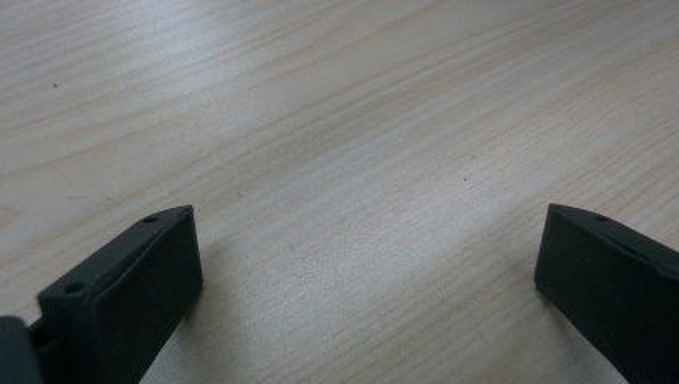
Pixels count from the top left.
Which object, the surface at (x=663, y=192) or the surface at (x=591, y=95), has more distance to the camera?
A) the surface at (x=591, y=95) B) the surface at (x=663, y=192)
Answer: A) the surface at (x=591, y=95)
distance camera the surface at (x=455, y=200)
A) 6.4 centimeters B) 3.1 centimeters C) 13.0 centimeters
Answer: C) 13.0 centimeters
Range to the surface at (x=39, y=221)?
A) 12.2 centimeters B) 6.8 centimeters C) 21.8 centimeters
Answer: A) 12.2 centimeters
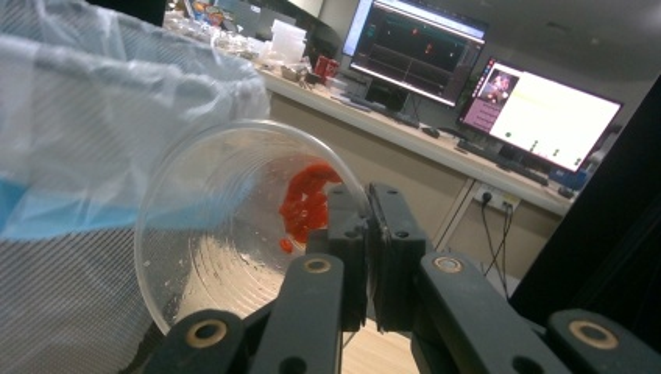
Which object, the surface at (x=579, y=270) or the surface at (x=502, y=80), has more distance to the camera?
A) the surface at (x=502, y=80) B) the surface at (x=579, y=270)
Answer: A) the surface at (x=502, y=80)
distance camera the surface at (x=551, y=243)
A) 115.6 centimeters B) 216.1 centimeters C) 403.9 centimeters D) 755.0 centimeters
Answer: A) 115.6 centimeters
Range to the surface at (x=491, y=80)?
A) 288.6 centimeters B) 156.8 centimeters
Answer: B) 156.8 centimeters
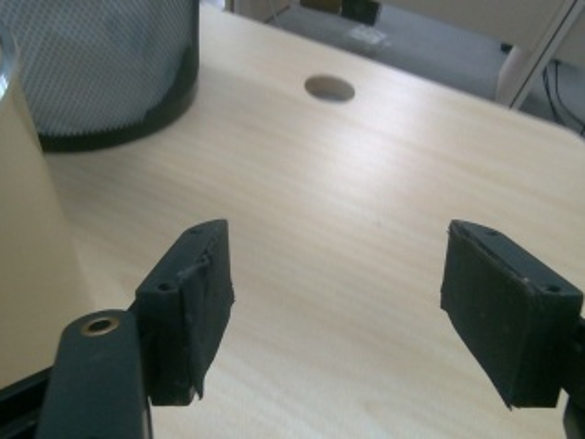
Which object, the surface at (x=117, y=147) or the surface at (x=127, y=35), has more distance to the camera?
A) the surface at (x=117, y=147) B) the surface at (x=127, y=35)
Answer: A) the surface at (x=117, y=147)
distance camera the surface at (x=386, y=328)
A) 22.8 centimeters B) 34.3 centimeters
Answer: A) 22.8 centimeters
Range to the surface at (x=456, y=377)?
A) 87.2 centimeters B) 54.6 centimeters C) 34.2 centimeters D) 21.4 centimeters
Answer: D) 21.4 centimeters
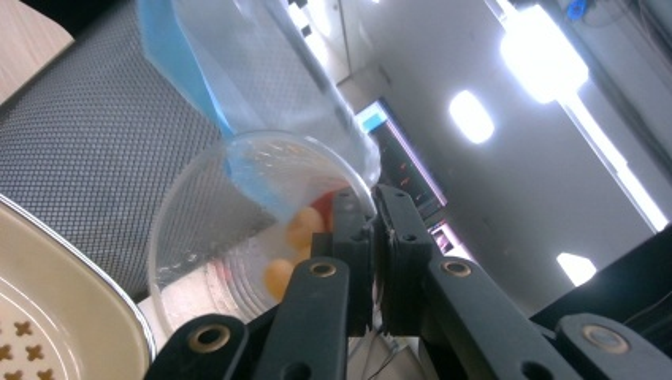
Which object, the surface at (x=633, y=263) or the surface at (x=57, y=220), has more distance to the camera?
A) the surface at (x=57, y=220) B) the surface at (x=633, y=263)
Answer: B) the surface at (x=633, y=263)
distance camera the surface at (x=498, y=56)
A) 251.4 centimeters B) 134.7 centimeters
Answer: A) 251.4 centimeters
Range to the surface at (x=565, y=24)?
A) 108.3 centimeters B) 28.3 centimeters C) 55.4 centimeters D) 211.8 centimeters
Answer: D) 211.8 centimeters
